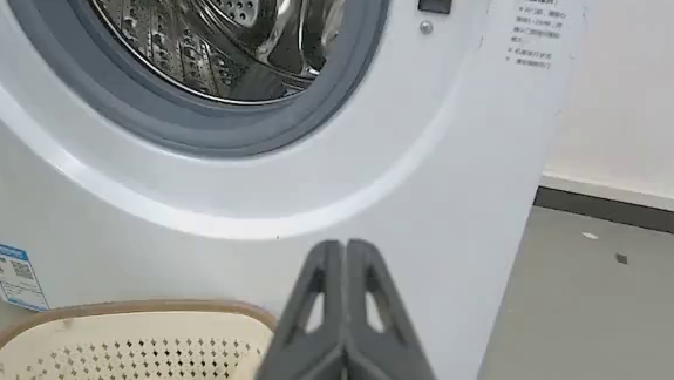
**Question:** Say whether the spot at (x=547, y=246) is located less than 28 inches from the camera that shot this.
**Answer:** Nope

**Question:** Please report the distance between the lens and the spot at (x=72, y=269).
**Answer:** Approximately 26.1 inches.

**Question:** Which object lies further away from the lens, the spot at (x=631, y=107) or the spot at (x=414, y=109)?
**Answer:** The spot at (x=631, y=107) is more distant.

